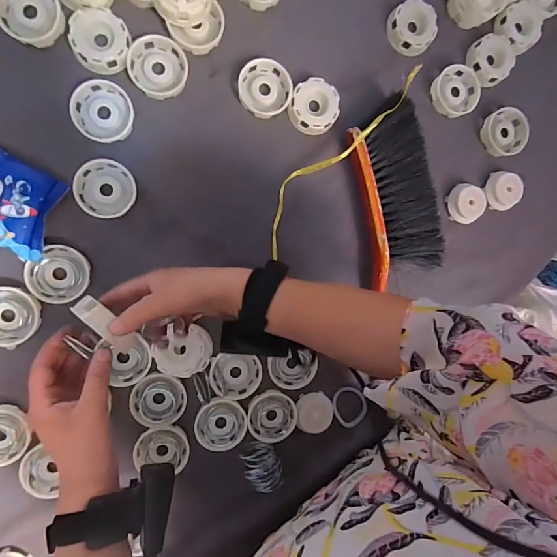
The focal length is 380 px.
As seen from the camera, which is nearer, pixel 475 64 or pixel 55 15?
pixel 55 15

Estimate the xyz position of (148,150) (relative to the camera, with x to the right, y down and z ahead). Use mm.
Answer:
(-149, -146, 430)

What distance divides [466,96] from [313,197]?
24.2cm

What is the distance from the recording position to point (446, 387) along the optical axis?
0.253 meters

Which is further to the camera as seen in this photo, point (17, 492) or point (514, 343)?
point (17, 492)

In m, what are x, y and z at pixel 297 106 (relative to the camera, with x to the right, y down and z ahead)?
(0.023, -0.201, 0.440)

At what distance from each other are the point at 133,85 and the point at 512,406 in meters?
0.455

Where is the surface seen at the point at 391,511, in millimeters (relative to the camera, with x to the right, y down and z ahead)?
(72, 148, 239)

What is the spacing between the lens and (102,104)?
40.9cm

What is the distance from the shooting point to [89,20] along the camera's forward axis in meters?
0.388

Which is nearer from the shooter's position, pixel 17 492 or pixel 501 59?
pixel 17 492

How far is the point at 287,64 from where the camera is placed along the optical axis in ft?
1.485

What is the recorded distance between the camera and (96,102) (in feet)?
1.337

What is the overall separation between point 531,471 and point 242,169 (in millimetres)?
394

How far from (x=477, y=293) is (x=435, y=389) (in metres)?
0.297

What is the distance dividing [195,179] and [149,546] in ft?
1.224

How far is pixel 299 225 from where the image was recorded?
0.463 metres

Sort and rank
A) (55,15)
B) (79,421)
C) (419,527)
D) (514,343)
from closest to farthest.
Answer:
(419,527) → (514,343) → (79,421) → (55,15)

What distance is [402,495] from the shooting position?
0.249m

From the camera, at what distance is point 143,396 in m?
0.435

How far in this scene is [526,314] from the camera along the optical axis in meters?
0.517

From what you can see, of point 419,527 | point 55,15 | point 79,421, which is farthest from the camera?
point 55,15

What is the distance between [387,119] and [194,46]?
23.2cm
